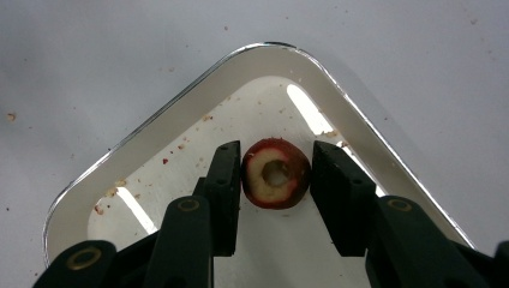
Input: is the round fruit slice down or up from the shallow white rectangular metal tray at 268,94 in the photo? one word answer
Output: down
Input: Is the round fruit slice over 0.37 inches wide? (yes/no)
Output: yes
